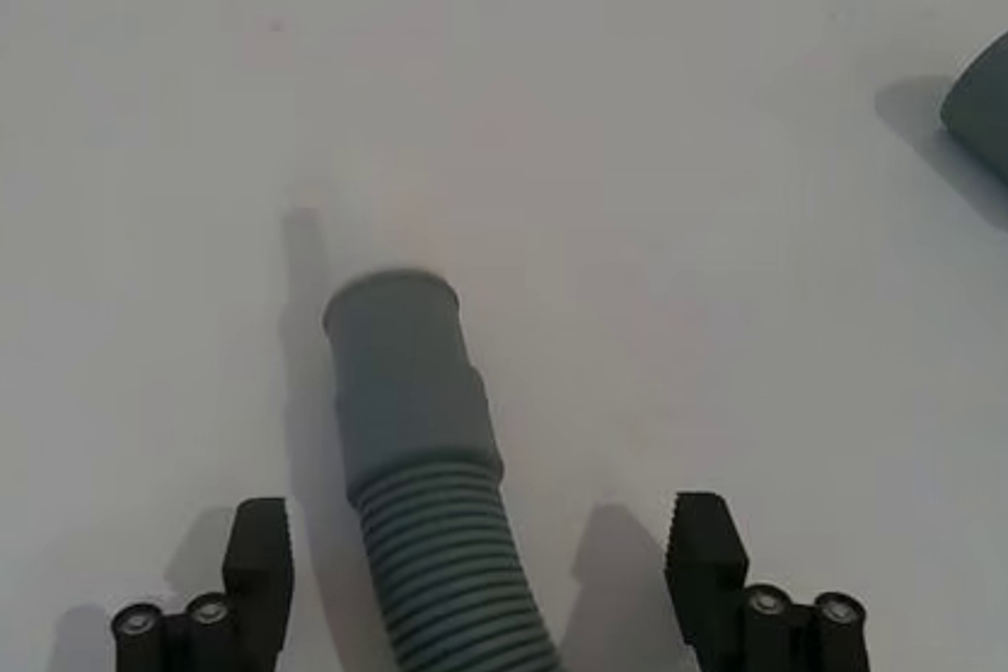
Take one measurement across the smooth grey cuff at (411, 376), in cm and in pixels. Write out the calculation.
Physical size ≈ 2.2 cm
Endpoints: (336, 389), (472, 367)
Size in the image = sqrt((472 - 336)^2 + (389 - 367)^2) = 138 px
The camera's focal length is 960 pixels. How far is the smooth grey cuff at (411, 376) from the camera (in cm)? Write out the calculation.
Distance from the camera = focal length * physical size / size in the image = 960 * 2.2 / 138 = 15.3 cm
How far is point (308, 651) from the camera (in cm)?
14.2
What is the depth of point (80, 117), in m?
0.18
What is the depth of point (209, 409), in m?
0.15
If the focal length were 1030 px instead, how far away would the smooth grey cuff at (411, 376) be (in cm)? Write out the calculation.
Distance from the camera = focal length * physical size / size in the image = 1030 * 2.2 / 138 = 16.4 cm
